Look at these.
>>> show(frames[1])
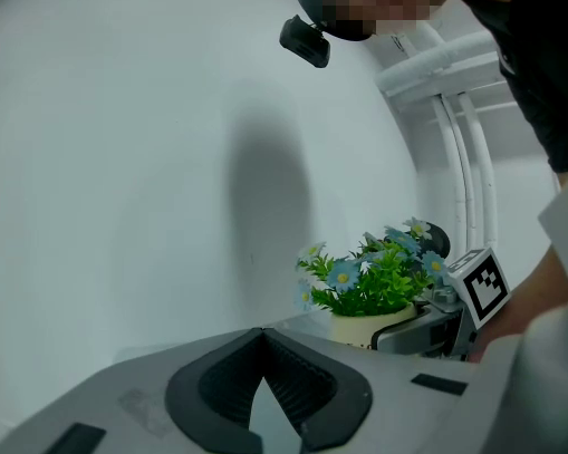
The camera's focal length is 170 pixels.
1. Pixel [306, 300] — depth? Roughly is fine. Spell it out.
Eighteen centimetres.
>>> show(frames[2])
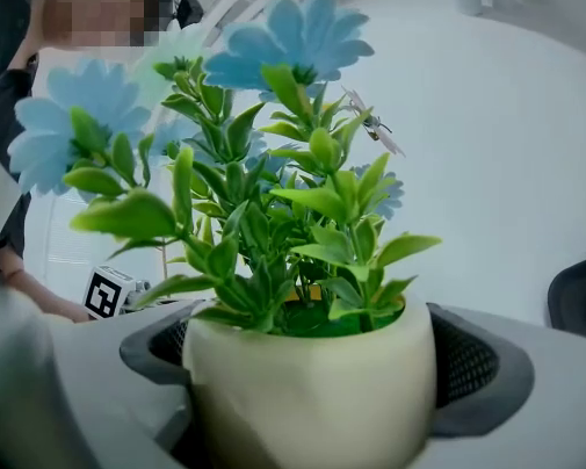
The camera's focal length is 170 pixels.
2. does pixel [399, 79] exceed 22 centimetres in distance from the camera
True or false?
True.
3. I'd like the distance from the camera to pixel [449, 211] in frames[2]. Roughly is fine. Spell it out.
Thirty-four centimetres.
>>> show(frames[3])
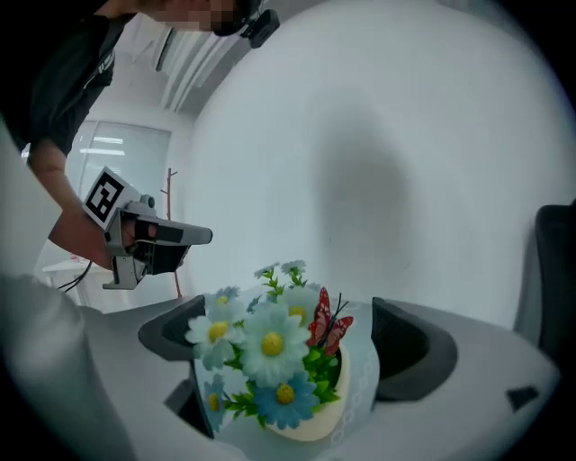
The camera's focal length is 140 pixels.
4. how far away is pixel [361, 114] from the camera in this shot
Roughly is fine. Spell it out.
Twenty-seven centimetres.
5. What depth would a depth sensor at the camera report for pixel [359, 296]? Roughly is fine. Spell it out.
Twenty-nine centimetres.
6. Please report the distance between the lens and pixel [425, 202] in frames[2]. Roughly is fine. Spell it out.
Thirty-eight centimetres.
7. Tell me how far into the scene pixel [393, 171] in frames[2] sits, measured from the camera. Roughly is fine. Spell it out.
Forty-four centimetres.
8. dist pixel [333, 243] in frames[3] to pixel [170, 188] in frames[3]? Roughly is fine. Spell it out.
One hundred fifty-nine centimetres.
